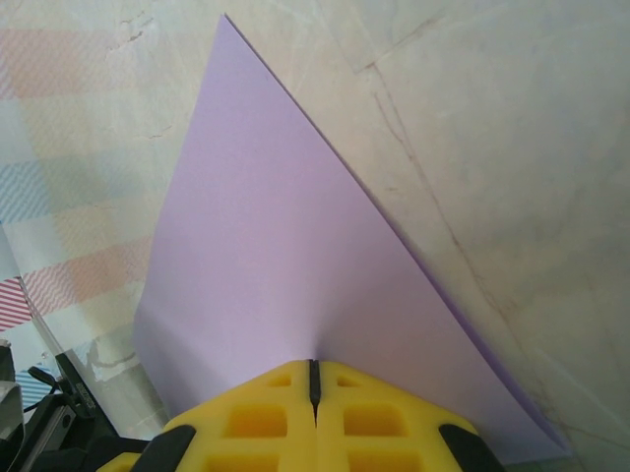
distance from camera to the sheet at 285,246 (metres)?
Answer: 0.088
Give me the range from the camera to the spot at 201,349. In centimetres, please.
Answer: 14.4
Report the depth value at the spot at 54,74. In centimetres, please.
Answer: 16.6
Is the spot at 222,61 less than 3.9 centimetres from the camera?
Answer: no
